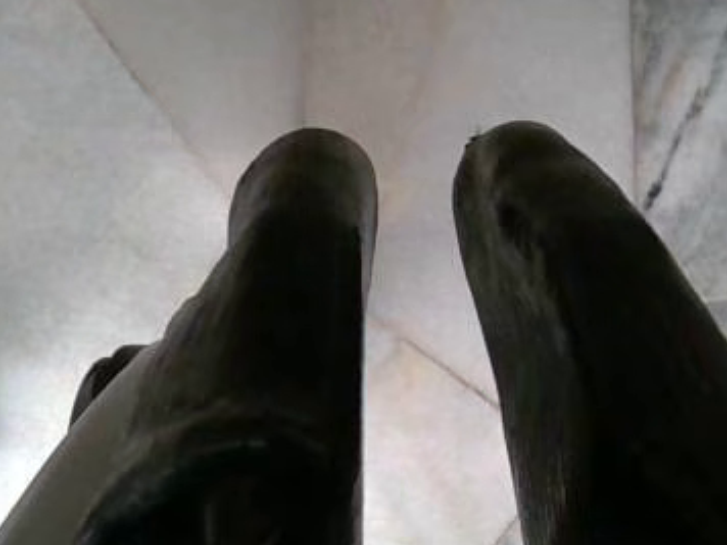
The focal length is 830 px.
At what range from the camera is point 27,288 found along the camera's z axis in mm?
625

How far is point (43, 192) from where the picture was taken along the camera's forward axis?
0.620m

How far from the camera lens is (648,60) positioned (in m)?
0.628

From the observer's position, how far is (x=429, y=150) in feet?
2.037

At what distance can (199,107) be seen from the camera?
2.020 feet

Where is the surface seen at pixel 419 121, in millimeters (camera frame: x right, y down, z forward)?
(43, -113, 619)

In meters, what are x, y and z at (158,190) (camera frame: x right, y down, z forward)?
(-0.150, -0.061, 0.620)

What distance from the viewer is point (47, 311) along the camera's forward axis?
62.6 centimetres

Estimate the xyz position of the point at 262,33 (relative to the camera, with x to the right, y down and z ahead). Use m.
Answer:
(-0.073, -0.176, 0.613)

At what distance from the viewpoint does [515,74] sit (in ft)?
2.033

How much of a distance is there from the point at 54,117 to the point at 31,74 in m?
0.034

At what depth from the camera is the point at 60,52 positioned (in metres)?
0.612

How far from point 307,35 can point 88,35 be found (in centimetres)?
15.8

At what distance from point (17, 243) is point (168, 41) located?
185mm

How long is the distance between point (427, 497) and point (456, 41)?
1.180ft

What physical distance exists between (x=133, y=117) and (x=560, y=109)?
1.042 ft

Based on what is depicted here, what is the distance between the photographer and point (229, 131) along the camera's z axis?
617mm

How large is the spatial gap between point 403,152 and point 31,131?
0.272m
